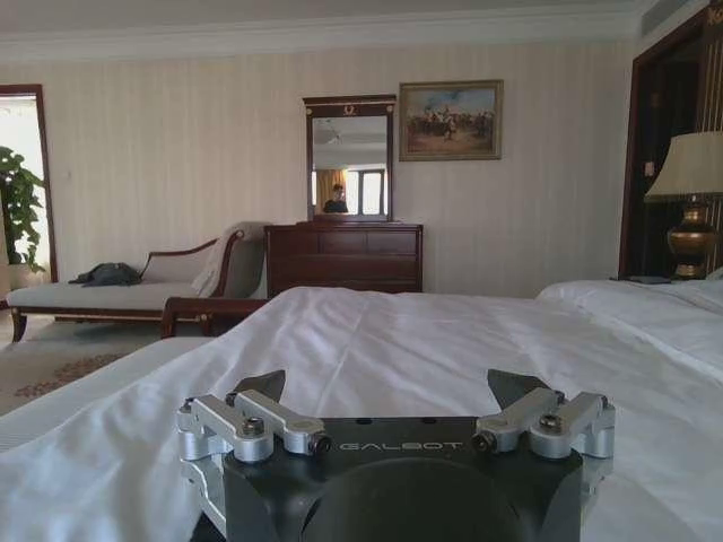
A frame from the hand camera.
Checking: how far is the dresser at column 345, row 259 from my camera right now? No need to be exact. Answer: 127 inches.
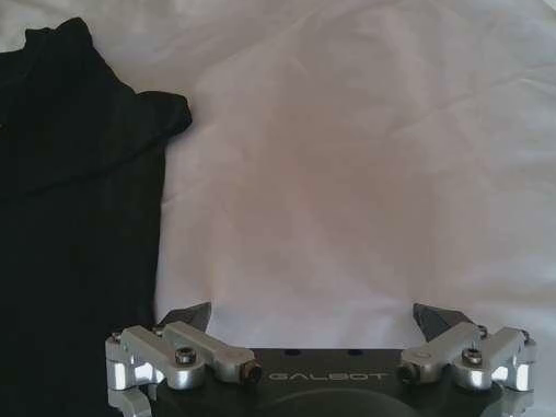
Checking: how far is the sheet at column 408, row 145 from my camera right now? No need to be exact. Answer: 11 inches.
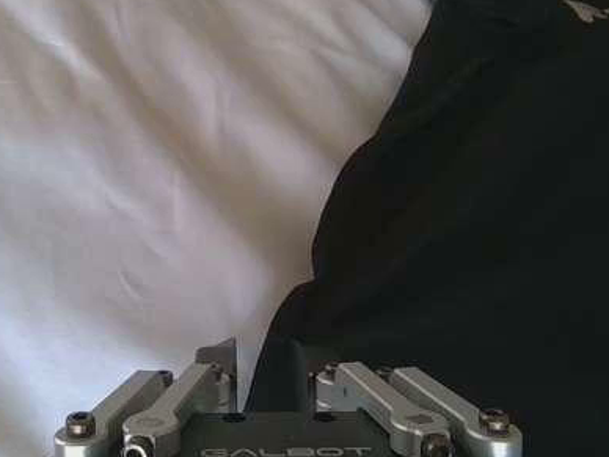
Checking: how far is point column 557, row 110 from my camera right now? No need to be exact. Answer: 15 inches.
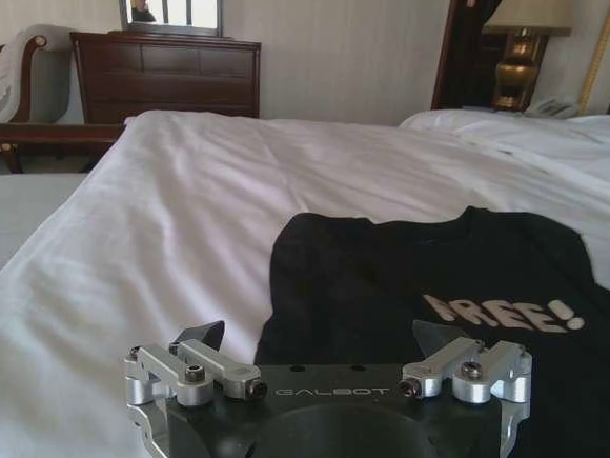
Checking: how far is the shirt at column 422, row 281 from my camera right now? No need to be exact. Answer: 19 inches.
